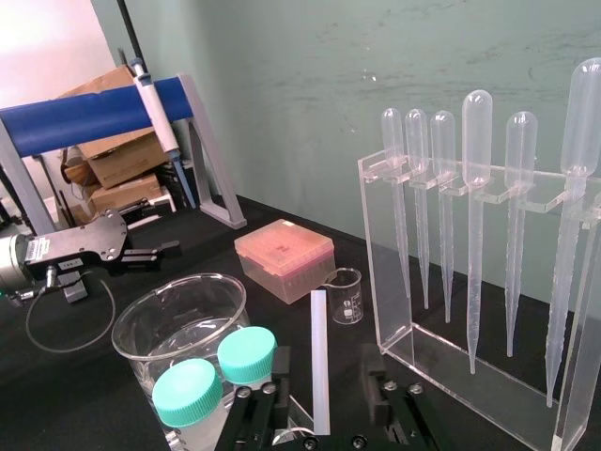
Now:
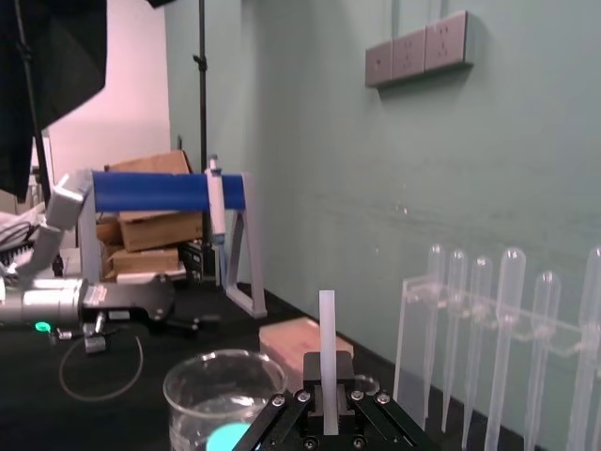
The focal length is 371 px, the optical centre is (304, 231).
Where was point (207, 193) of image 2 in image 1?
[143, 106]
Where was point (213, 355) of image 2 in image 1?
[170, 286]
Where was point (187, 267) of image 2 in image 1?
[170, 190]
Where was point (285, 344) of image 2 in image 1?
[262, 251]
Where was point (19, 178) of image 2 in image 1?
out of view
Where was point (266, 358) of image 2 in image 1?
[220, 277]
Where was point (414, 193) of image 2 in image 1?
[380, 54]
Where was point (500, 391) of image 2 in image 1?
[478, 262]
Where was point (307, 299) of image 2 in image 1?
[294, 196]
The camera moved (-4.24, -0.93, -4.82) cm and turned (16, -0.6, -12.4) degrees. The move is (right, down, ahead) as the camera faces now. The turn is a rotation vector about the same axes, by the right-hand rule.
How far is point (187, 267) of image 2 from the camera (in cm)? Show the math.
Same point in image 1: (170, 190)
Lens distortion: small
With the camera's turn undone = (170, 190) rotated by (-16, 0.6, 12.4) degrees = (175, 266)
Shift in x = 175 − 187 = -12 px
Pixels from centre = 175 − 304 = -129 px
Depth = (focal length × move right − pixels from centre × move ahead) / shift = (371 × (-4.24) − (-129) × (-4.82)) / (-12) = (-1573.04 − 621.78) / (-12) = -2194.82 / (-12) = 182.9 cm
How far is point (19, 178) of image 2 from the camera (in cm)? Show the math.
Same point in image 1: out of view, so can't triangulate
Depth ≈ 113.6 cm
